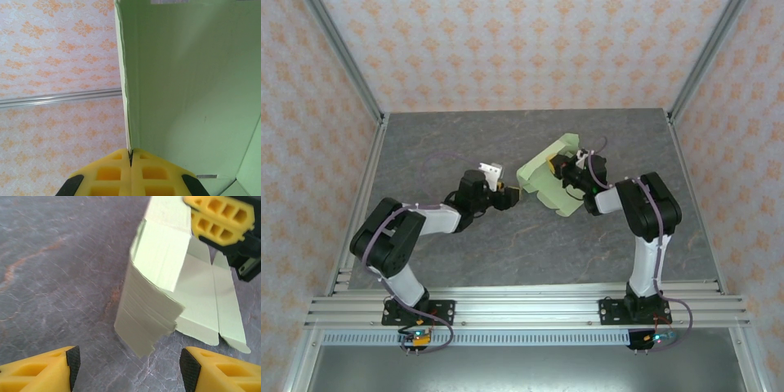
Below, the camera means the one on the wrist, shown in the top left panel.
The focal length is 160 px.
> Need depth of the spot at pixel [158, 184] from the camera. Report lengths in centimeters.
That's 5.8cm.
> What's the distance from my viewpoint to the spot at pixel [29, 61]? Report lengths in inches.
Approximately 20.3in.
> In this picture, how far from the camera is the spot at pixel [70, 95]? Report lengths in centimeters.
About 78.9cm.
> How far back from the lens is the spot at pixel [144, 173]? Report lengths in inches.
Roughly 2.7in from the viewpoint.
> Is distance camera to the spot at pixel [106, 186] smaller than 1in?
No.
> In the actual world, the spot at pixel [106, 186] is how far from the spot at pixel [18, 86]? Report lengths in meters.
0.750m
